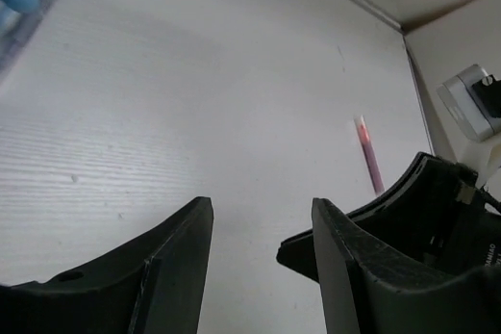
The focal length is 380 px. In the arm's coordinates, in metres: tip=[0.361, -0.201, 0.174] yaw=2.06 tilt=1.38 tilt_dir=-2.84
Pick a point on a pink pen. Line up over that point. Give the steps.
Pink pen: pixel (366, 154)
Where the gripper would land: (101, 259)
Gap right in the picture ≈ 0.341 m
Gap up in the picture ≈ 0.187 m
Picture right, in the arm's axes = (cos(yaw), sin(yaw)) = (cos(2.06), sin(2.06)) = (-0.470, 0.883)
Picture up, in the arm's axes = (-sin(yaw), cos(yaw)) = (-0.883, -0.470)
Move = gap right × picture right + gap up × picture up = 0.341 × (-0.470, 0.883) + 0.187 × (-0.883, -0.470) = (-0.325, 0.213) m
New position = tip + move = (0.361, -0.201) + (-0.325, 0.213) = (0.036, 0.012) m
Distance to move = √((-0.325)² + 0.213²) = 0.389 m
Lined up before the move (within 0.02 m)? 0.389 ≥ 0.02, so no
